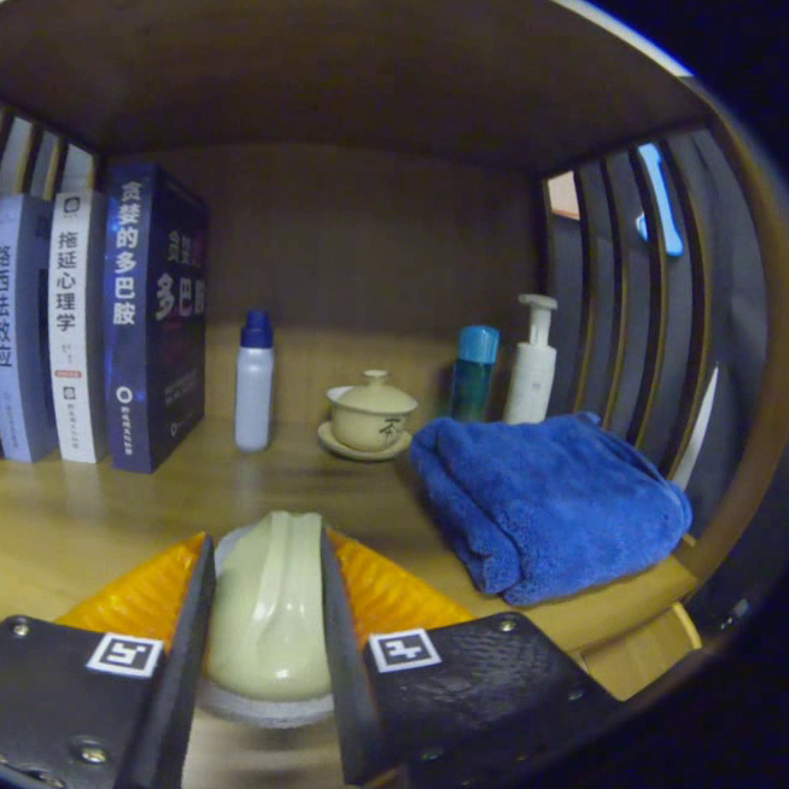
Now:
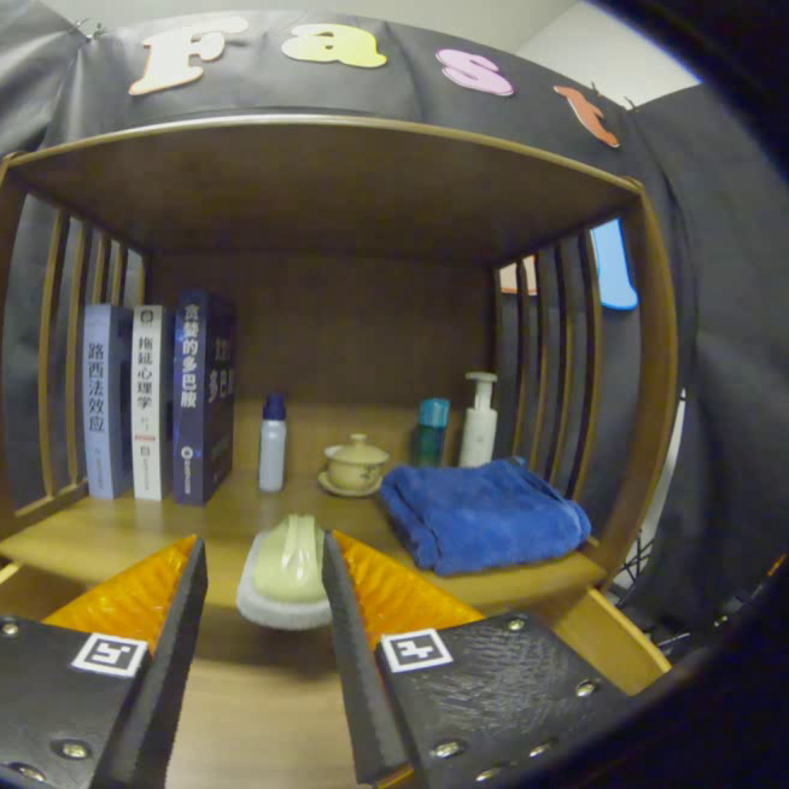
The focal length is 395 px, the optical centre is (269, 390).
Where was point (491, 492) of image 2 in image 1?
[571, 466]
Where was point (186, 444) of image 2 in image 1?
[123, 381]
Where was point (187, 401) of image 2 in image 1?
[123, 316]
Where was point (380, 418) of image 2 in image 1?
[401, 349]
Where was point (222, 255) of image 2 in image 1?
[193, 145]
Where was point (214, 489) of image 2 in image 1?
[171, 446]
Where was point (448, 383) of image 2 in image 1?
[487, 311]
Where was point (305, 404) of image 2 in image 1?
[300, 329]
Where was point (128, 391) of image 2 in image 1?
[46, 309]
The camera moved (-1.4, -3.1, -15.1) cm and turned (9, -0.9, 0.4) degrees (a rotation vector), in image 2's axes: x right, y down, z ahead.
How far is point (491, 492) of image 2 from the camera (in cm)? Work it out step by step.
In image 1: (571, 466)
Lens distortion: too large to triangulate
Depth by eye: about 34.9 cm
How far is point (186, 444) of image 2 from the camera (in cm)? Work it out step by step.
In image 1: (123, 381)
Lens distortion: too large to triangulate
Depth by eye: about 43.5 cm
